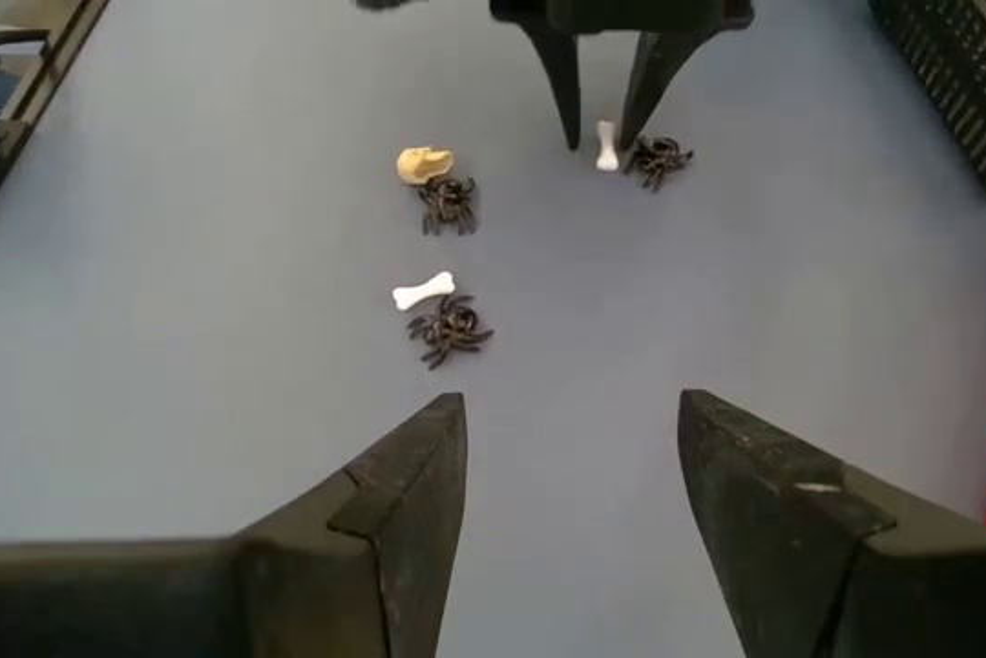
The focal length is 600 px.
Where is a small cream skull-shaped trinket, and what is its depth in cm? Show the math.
Pixel: (426, 163)
Endpoints: (397, 169), (451, 162)
Apparent span = √((451 − 397)² + (169 − 162)²) = 54 px
Actual span ≈ 2.4 cm
Depth = focal length × actual span ÷ apparent span = 600 × 2.4 ÷ 54 = 26.7 cm
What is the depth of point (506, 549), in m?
0.205
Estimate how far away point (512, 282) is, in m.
0.247
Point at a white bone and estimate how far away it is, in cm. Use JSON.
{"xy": [440, 286], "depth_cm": 24.4}
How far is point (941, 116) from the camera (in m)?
0.266
